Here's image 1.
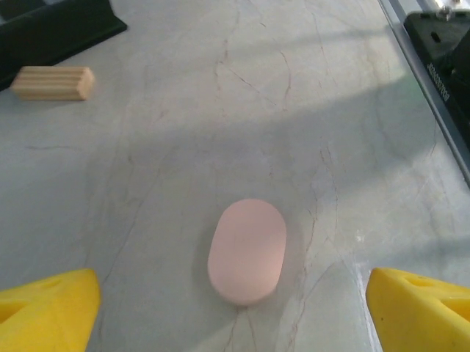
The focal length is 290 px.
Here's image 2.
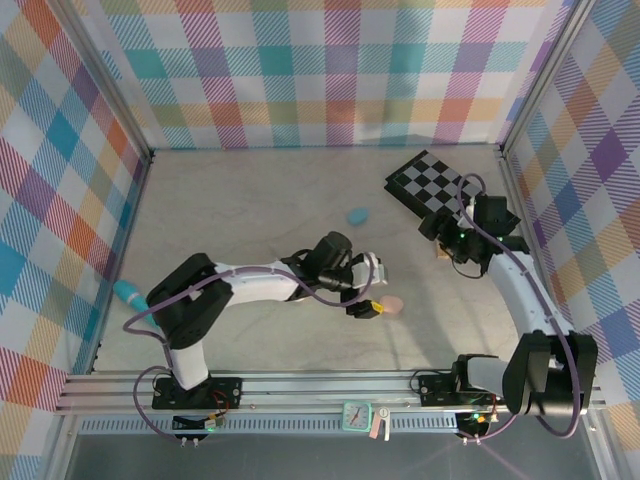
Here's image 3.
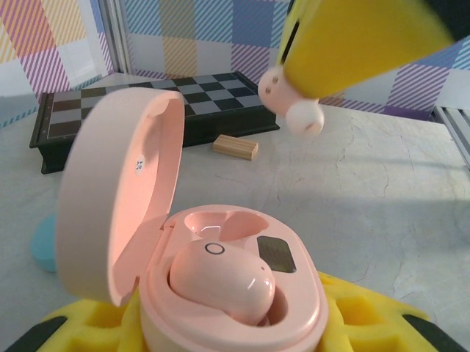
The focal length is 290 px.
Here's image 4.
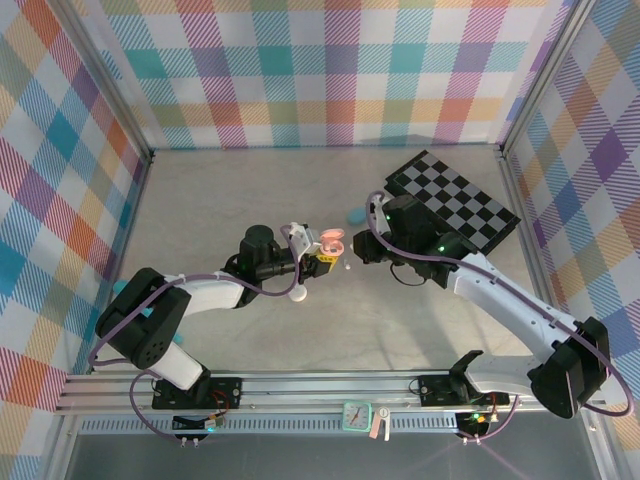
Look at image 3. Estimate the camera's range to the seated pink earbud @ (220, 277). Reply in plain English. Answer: I'd estimate 5.3 centimeters.
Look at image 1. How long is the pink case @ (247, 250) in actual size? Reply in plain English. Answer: Maybe 5.9 centimeters.
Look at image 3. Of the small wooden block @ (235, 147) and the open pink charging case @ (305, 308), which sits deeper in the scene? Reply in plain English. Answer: The small wooden block lies farther out.
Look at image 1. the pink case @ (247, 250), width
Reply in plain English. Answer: Something like 4.0 centimeters.
